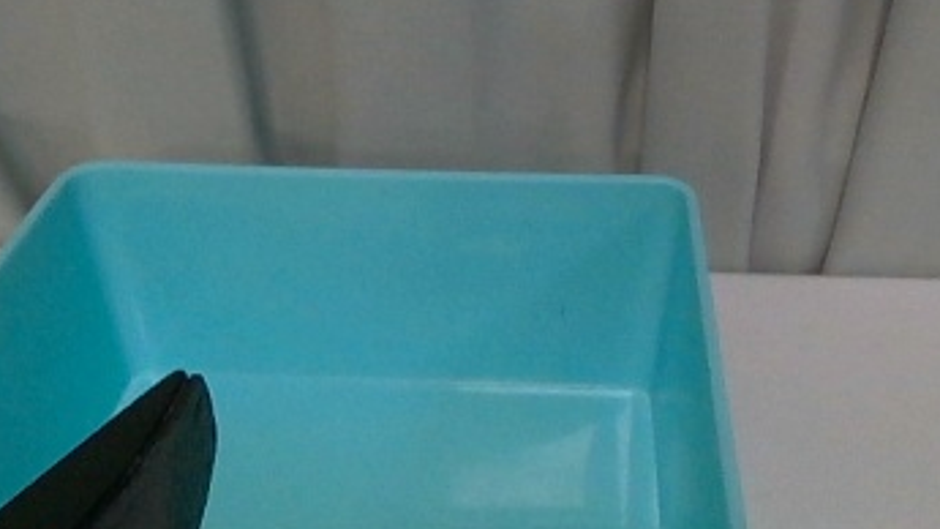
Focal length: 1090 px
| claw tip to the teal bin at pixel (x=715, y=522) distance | 20.4 cm |
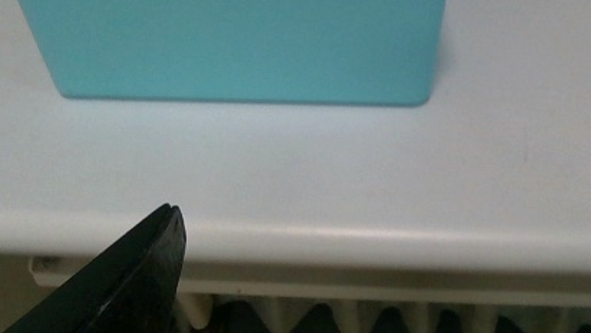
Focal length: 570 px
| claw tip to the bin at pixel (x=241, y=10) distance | 24.2 cm |
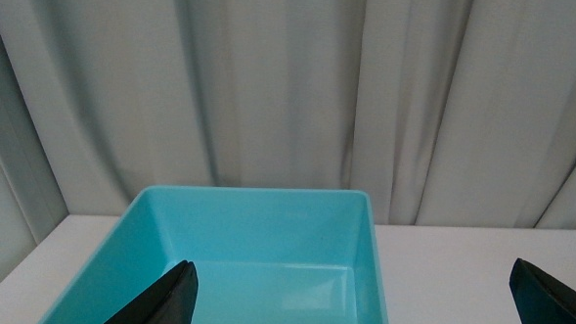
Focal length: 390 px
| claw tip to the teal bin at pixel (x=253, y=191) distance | 31.5 cm |
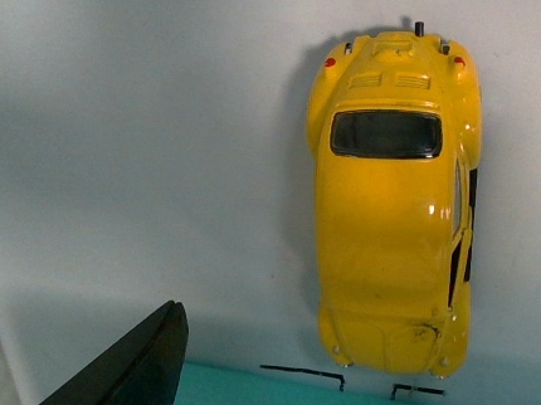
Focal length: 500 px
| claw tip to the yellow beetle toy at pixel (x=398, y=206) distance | 2.2 cm |
